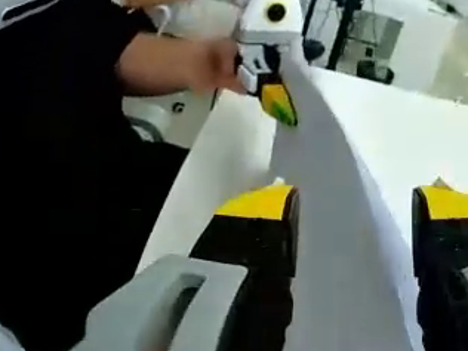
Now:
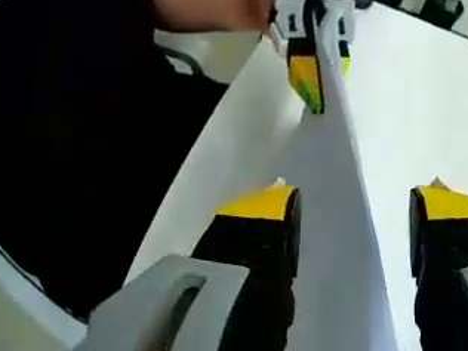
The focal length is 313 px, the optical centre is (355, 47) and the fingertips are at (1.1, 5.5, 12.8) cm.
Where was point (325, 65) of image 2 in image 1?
[293, 91]
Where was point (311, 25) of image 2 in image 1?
[274, 65]
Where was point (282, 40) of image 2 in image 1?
[252, 76]
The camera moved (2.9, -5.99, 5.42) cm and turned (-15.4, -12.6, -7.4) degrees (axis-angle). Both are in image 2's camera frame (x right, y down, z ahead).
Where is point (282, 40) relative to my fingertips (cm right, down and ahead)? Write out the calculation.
In image 1: (252, 76)
Lens distortion: small
Corrected for the turn = (252, 76) rotated by (15.4, 12.6, 7.4) degrees = (326, -17)
Disparity in y = -17 - 40 = -57 px
Pixels from centre = -17 - 47 = -64 px
Depth = (focal length · move down - pixels from centre · move ahead) / disparity = (313 · (-5.99) - (-64) · 5.42) / (-57) = (-1874.87 - (-346.88)) / (-57) = -1527.99 / (-57) = 26.8 cm
Right of the camera ≈ -6.4 cm
Down from the camera ≈ -0.6 cm
Offset = (right, down, depth) - fingertips = (-6.4, -0.6, 26.8) - (1.1, 5.5, 12.8) = (-7.5, -6.1, 14.0) cm
Between the fingers? no
